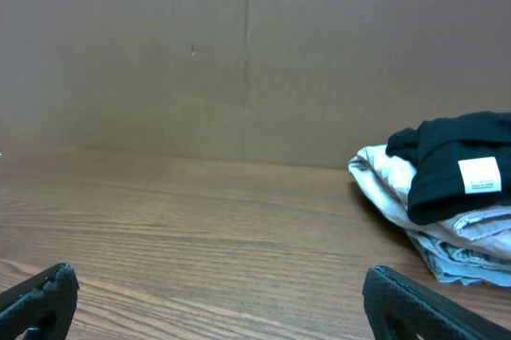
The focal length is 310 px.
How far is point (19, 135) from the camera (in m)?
0.80
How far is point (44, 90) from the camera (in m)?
0.71
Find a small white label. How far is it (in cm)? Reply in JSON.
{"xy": [480, 170], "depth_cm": 27.6}
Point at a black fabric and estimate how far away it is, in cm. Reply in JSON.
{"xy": [480, 135], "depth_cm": 33.4}
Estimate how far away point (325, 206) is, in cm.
48.8
